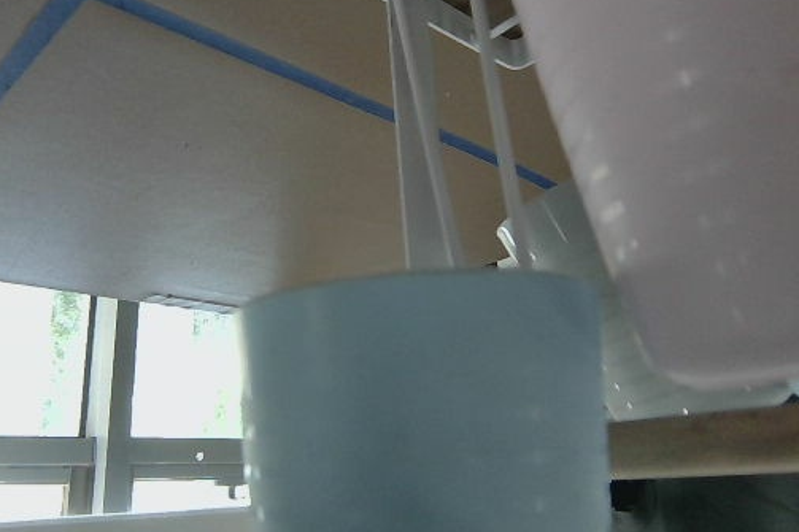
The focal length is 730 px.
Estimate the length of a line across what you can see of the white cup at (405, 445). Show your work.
Actual span ≈ 5.3 cm
Edge pixels: (245, 451), (604, 438)
Apparent span = √((604 − 245)² + (451 − 438)²) = 359 px
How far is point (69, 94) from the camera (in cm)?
33.2
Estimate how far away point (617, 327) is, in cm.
22.2
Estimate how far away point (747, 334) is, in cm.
9.8
